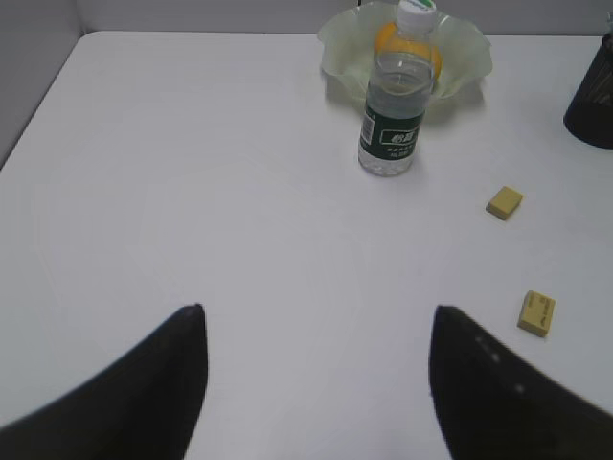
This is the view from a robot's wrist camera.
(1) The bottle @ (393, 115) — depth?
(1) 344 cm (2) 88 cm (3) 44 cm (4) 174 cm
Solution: 3
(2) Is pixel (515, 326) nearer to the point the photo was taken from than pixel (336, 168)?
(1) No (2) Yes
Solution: 2
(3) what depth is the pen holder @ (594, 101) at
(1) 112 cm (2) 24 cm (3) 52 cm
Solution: 3
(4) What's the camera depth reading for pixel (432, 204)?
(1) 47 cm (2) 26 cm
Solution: 1
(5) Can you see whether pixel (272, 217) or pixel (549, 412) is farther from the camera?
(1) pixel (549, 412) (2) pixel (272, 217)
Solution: 2
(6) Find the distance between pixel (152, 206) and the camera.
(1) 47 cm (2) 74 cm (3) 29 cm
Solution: 1
